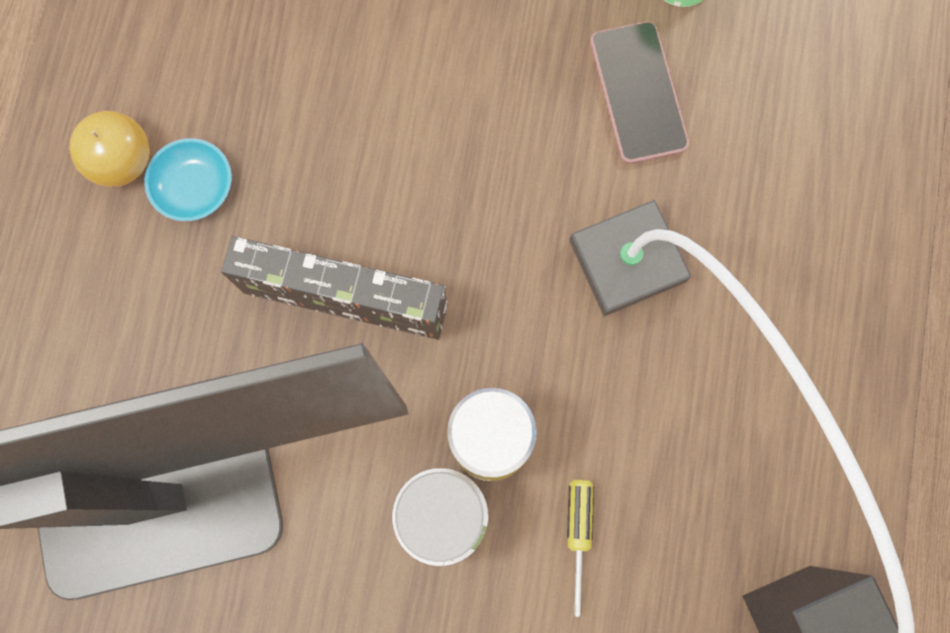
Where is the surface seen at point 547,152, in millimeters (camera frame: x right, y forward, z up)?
(73, 988, 163)

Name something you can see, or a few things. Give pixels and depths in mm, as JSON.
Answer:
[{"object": "bowl", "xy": [187, 179], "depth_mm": 981}, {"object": "screwdriver", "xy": [580, 528], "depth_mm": 895}]

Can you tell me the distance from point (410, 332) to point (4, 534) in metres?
0.420

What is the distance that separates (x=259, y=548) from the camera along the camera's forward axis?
0.905m

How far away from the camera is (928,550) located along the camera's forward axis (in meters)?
1.584

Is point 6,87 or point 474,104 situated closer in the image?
point 474,104

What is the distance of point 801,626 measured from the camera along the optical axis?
0.751 meters

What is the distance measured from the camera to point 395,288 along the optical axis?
0.871 meters

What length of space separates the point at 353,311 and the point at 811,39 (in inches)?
21.38

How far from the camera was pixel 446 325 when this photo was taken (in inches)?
37.57

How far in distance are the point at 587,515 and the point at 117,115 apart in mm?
579

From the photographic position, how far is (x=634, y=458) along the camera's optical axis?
3.045 ft

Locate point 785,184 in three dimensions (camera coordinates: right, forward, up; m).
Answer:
(0.307, 0.980, 0.131)

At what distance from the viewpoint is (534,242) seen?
3.182ft

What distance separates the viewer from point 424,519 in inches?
32.17

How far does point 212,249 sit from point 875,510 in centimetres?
65.4

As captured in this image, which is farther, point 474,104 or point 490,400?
point 474,104
